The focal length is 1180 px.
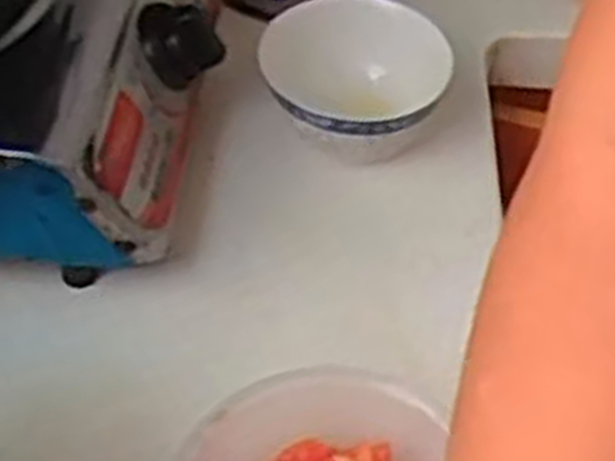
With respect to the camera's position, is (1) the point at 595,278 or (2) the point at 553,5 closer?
(1) the point at 595,278

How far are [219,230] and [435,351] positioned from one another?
0.148m

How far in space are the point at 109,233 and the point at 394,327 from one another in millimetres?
157

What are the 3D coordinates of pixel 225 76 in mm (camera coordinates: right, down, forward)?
(-50, -95, 740)

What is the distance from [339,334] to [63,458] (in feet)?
0.506

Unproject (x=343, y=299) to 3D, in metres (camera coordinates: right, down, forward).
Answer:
(0.020, 0.038, 0.650)

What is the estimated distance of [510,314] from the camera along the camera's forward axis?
34.5cm

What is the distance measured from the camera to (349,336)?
63.4cm

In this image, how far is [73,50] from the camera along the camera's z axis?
25.79 inches

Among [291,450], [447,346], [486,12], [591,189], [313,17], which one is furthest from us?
[486,12]

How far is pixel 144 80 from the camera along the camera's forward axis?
2.180 feet

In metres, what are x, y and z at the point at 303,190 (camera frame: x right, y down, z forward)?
(-0.002, -0.023, 0.701)

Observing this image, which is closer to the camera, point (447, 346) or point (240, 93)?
point (447, 346)

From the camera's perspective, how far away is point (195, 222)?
2.283 ft

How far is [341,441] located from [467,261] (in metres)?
0.147

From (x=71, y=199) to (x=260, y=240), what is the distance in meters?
0.120

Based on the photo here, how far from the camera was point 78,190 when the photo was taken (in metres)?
0.597

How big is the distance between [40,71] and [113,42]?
2.14 inches

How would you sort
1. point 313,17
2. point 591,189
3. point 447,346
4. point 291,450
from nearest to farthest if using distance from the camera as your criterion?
point 591,189
point 291,450
point 447,346
point 313,17

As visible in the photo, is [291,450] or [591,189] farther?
[291,450]

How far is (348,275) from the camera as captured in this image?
2.166 feet

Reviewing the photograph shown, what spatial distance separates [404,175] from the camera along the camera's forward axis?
2.325ft

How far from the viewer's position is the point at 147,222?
24.82 inches
